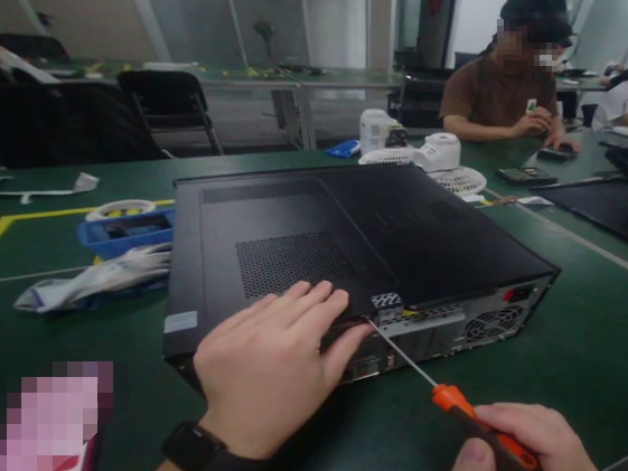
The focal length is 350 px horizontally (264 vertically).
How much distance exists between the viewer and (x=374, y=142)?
108.8 centimetres

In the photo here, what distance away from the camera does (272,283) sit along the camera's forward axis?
339mm

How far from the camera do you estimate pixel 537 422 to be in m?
0.143

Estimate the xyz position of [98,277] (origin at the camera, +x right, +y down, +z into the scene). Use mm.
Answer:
(-283, 81, 570)

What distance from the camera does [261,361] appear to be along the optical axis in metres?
0.232

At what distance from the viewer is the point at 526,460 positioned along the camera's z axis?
141 mm

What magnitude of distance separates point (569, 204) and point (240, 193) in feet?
2.397

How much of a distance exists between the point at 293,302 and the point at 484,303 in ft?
0.625

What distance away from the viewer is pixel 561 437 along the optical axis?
13.3 centimetres

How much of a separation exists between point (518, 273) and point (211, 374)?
0.288 metres

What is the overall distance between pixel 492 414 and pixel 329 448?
0.225 metres

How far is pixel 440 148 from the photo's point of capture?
78.6 cm

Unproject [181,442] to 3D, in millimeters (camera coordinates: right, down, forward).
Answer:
(-75, 160, 214)

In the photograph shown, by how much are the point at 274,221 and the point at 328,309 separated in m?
0.211

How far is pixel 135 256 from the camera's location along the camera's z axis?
0.611 m

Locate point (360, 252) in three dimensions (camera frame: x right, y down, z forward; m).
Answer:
(0.049, 0.024, 0.374)

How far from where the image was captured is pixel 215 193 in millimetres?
536
